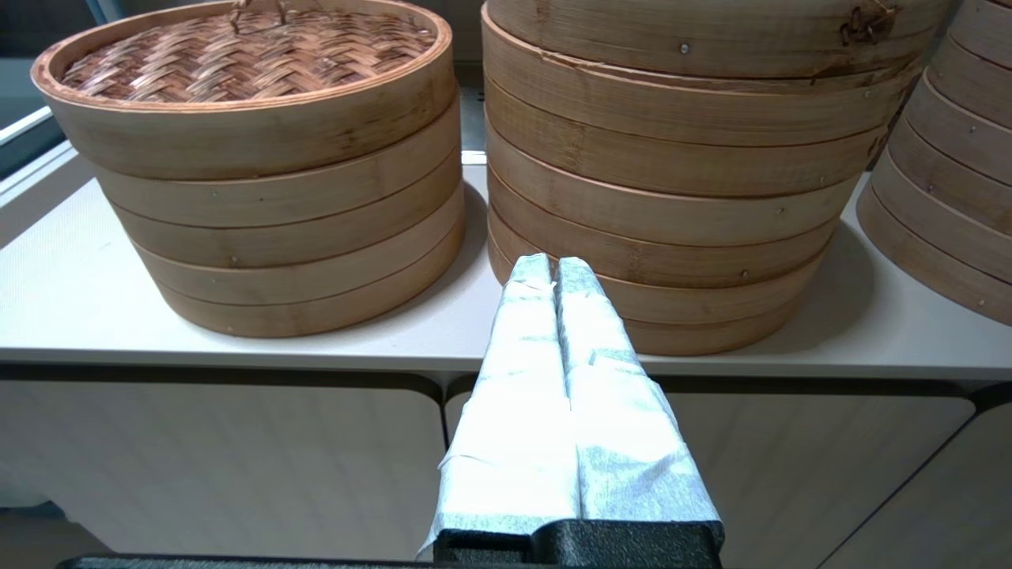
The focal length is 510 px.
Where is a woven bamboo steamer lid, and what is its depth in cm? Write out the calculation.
Pixel: (187, 99)
Opposite edges: (51, 108), (451, 68)
Apparent size = sqrt((451 - 51)**2 + (108 - 68)**2) = 402 px
Actual size ~ 24.0 cm
Depth = focal length * actual size / apparent size = 510 * 24.0 / 402 = 30.4 cm
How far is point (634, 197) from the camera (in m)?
0.305
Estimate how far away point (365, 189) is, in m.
0.333
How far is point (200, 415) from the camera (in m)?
0.426
